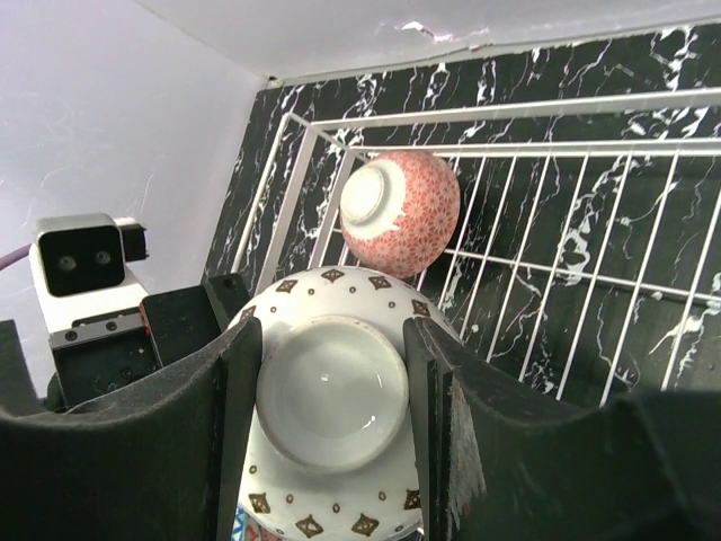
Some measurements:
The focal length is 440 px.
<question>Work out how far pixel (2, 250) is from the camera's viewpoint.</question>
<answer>57 cm</answer>
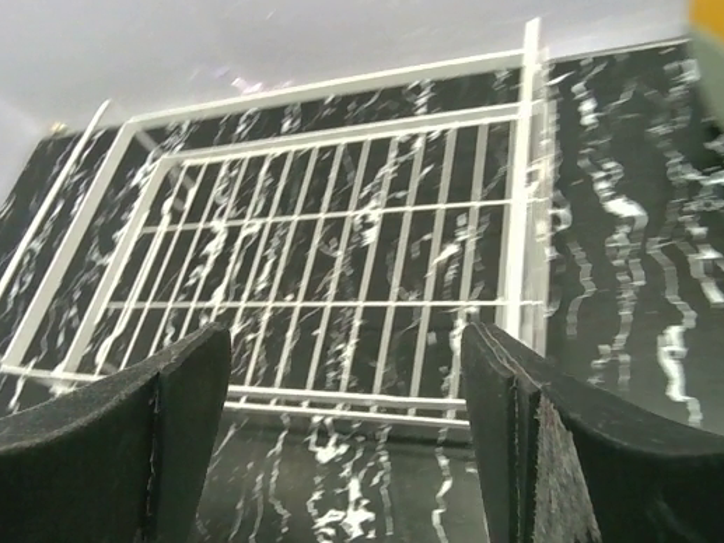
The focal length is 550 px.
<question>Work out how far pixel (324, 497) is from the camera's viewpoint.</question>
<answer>40 cm</answer>
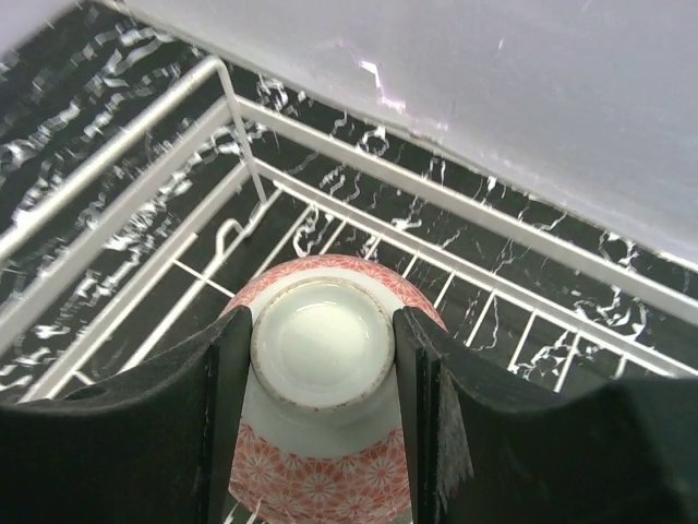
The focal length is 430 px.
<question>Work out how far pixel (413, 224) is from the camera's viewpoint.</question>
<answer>33 cm</answer>
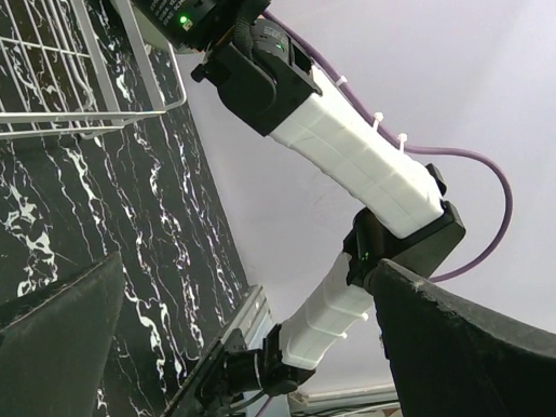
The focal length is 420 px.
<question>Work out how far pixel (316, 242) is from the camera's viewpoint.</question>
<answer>90 cm</answer>
